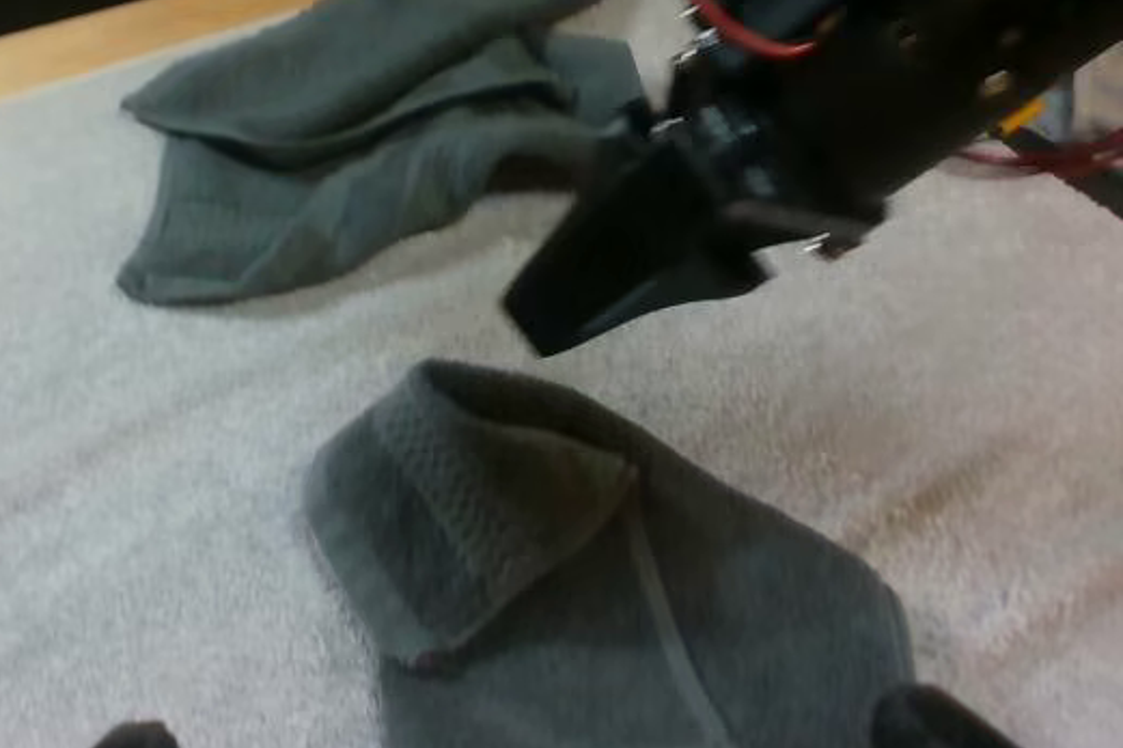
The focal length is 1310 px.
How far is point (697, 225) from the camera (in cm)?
30.0
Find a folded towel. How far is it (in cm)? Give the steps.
Position in the image: (587, 596)
Edges: (339, 578), (880, 578)
Size in the image = 880 - 339 = 541 px
Actual size ~ 18.7 cm
Distance = focal length * actual size / size in the image = 1310 * 18.7 / 541 = 45.3 cm
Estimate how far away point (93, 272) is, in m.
0.518
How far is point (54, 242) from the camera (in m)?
0.526
